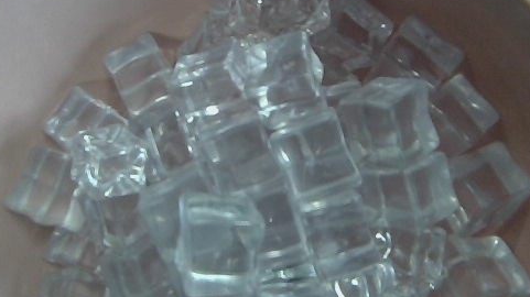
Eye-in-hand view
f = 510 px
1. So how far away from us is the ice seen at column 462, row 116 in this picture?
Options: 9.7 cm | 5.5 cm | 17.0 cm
17.0 cm
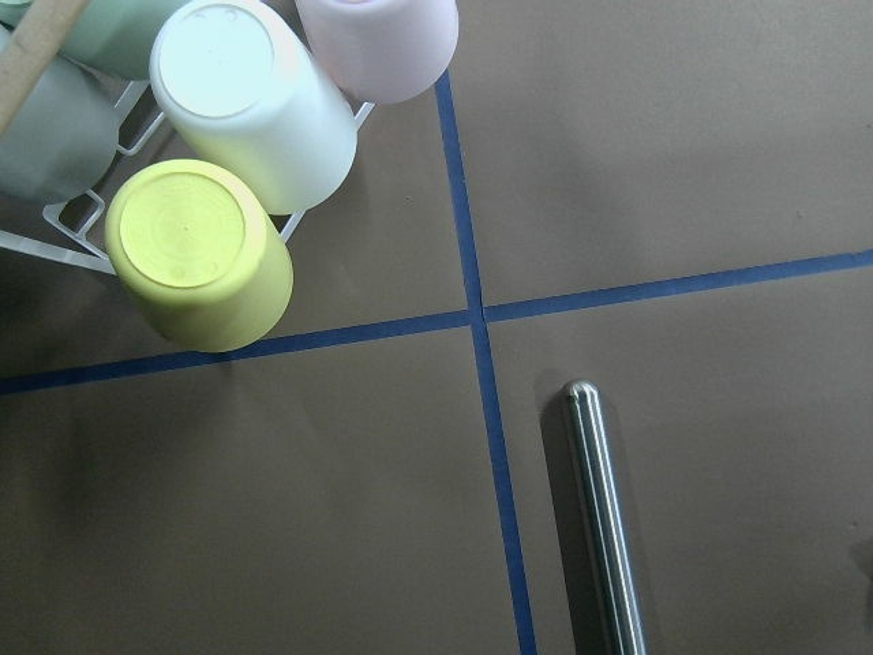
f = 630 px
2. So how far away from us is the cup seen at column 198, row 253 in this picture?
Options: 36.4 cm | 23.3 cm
23.3 cm
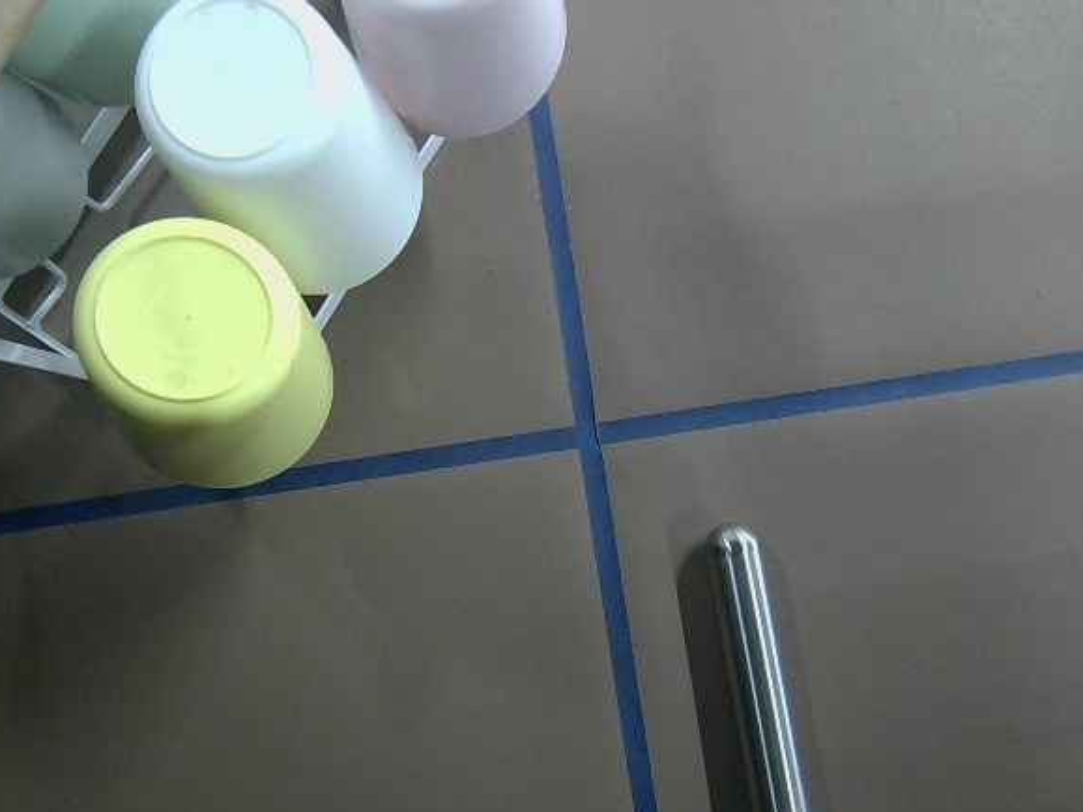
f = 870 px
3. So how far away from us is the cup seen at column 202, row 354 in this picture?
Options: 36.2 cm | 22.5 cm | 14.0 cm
22.5 cm
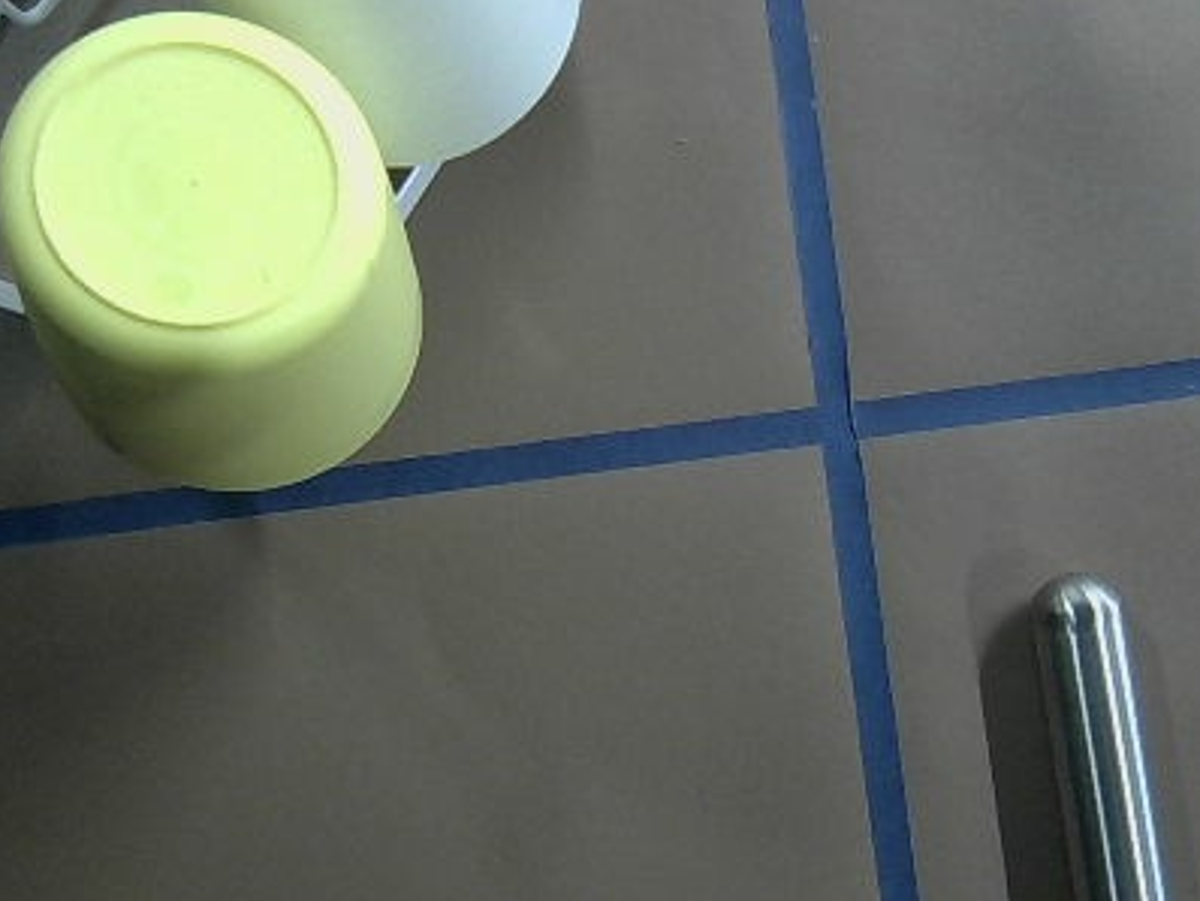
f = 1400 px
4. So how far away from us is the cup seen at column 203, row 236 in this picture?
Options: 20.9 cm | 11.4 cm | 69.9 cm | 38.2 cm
20.9 cm
